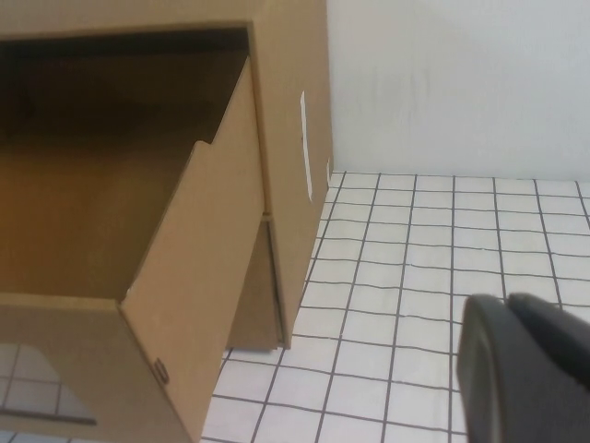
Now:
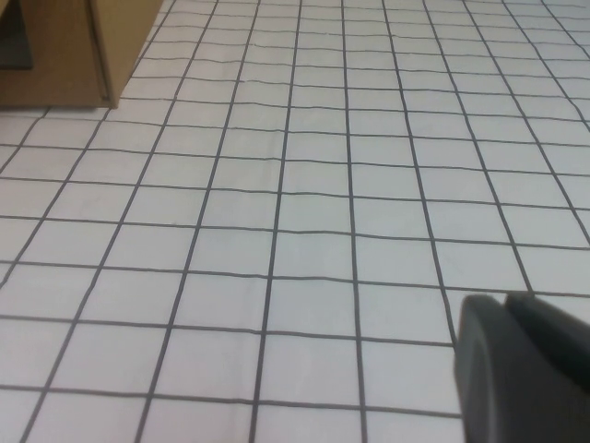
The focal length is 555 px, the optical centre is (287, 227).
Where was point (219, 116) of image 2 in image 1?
[383, 364]
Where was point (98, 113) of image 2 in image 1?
[274, 355]
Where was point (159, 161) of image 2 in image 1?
[330, 424]
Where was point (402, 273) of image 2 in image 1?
out of view
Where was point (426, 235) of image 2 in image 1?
out of view
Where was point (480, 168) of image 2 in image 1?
out of view
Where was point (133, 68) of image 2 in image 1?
[301, 296]
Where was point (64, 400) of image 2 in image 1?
out of view
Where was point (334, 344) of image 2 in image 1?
out of view
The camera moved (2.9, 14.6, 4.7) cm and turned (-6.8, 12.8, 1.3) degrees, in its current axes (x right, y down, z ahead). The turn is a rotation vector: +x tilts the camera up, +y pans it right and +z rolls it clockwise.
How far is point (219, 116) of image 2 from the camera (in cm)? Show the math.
Match in image 1: (383, 364)
Lens distortion: small
Without the rotation = (383, 364) rotated by (6.8, -12.8, -1.3) degrees = (259, 293)
Shift in y = 293 − 116 = 177 px
Pixels from centre = 293 − 227 = 66 px
Depth = (focal length × move down − pixels from centre × move ahead) / shift = (555 × 14.6 − 66 × 4.7) / 177 = (8103 − 310.2) / 177 = 7792.8 / 177 = 44.0 cm
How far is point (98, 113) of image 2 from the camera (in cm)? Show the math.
Match in image 1: (274, 355)
Lens distortion: small
Without the rotation = (274, 355) rotated by (6.8, -12.8, -1.3) degrees = (151, 291)
Shift in y = 291 − 113 = 178 px
Pixels from centre = 291 − 227 = 64 px
Depth = (focal length × move down − pixels from centre × move ahead) / shift = (555 × 14.6 − 64 × 4.7) / 178 = (8103 − 300.8) / 178 = 7802.2 / 178 = 43.8 cm
